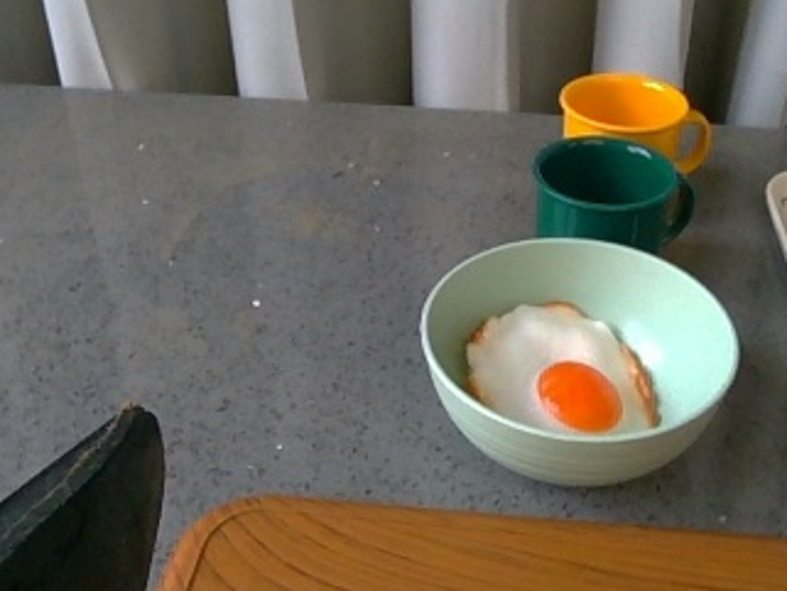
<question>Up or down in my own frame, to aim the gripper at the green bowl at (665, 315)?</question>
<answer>Down.</answer>
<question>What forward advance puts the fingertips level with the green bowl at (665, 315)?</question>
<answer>About 11.2 inches.</answer>
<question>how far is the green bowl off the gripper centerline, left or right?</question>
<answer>Right 3.3 inches.</answer>
